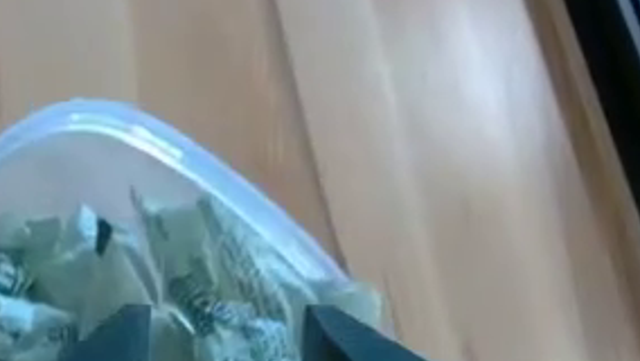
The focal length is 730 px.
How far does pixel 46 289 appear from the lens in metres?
0.11

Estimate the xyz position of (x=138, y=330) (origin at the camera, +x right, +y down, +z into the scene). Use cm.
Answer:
(-2.3, 1.9, 9.1)

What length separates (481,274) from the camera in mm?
232

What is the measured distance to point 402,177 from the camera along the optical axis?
0.763ft

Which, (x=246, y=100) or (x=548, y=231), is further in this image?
(x=548, y=231)

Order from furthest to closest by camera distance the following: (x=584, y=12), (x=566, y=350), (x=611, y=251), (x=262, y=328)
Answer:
(x=584, y=12) > (x=611, y=251) > (x=566, y=350) > (x=262, y=328)

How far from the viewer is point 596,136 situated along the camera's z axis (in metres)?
0.29

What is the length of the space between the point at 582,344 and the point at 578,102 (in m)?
0.10

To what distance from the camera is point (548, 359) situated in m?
0.23

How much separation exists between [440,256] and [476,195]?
2.9 cm

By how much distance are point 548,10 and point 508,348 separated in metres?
0.15

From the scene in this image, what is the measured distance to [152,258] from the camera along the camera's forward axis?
0.12m

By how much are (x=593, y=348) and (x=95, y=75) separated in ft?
0.56

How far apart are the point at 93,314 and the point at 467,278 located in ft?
0.47

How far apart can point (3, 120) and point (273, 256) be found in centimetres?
8.6

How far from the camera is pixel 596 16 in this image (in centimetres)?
30.8

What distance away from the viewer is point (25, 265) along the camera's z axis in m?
0.11

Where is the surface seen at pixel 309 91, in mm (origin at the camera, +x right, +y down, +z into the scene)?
(-4, -27, 227)

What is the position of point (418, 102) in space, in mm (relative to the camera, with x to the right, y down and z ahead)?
(30, -25, 250)

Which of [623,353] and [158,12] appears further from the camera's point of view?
[623,353]

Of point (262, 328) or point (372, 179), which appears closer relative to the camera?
point (262, 328)

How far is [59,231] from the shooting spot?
116 millimetres

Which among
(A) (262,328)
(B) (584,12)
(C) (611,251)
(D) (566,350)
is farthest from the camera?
(B) (584,12)
